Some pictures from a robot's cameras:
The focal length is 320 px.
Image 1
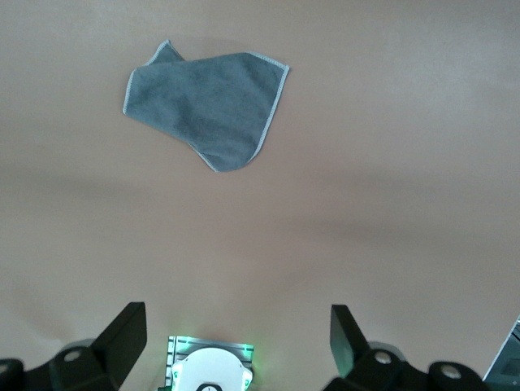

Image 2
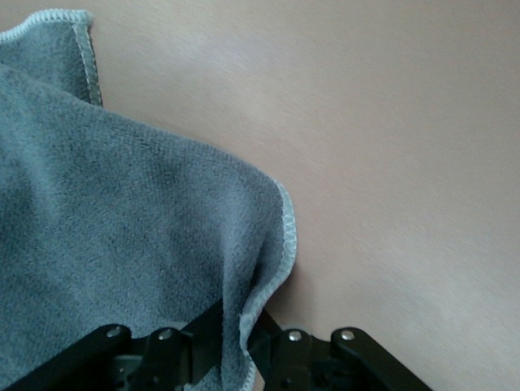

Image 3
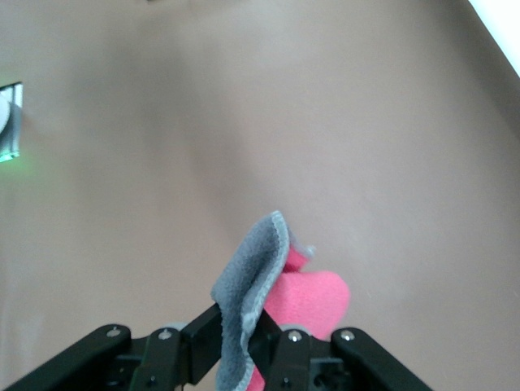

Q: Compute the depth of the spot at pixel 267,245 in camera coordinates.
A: The range from the camera to the spot at pixel 267,245 is 15 cm.
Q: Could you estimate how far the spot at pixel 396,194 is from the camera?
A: The camera sees the spot at pixel 396,194 at a depth of 49 cm.
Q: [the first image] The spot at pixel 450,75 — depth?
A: As far as I can tell, the spot at pixel 450,75 is 53 cm from the camera.
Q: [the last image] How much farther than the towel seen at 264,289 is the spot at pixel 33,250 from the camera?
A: The depth offset of the spot at pixel 33,250 relative to the towel seen at 264,289 is 43 cm.
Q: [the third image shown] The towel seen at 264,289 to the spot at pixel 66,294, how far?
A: As the crow flies, the towel seen at 264,289 to the spot at pixel 66,294 is 53 cm.
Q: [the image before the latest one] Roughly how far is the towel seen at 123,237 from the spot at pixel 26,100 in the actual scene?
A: The 3D distance between the towel seen at 123,237 and the spot at pixel 26,100 comes to 8 cm.
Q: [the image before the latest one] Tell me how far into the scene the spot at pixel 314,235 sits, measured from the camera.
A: The spot at pixel 314,235 has a depth from the camera of 15 cm.
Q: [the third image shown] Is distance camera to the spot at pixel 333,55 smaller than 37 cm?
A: No
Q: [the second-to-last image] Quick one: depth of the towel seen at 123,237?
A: The towel seen at 123,237 sits 15 cm from the camera.
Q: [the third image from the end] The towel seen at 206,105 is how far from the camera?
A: The towel seen at 206,105 lies at roughly 54 cm from the camera.
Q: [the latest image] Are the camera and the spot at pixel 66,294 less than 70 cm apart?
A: Yes
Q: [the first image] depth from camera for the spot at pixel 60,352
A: Seen from the camera, the spot at pixel 60,352 lies at a depth of 10 cm.
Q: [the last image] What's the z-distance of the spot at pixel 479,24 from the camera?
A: In camera coordinates, the spot at pixel 479,24 has a depth of 55 cm.
